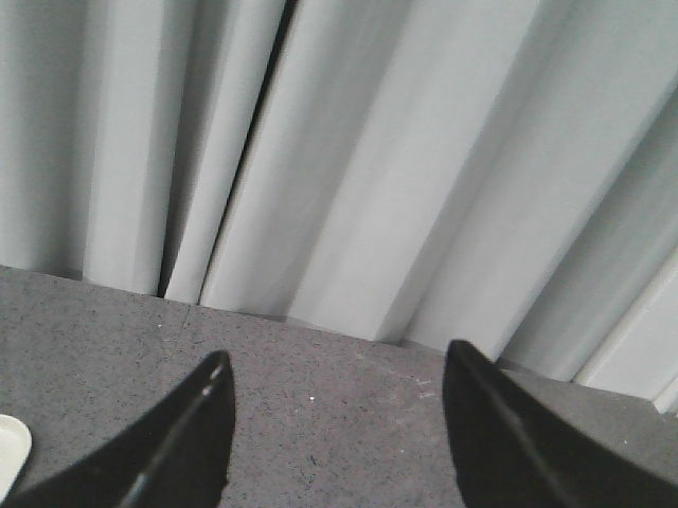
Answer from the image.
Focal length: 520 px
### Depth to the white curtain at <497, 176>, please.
roughly 608mm

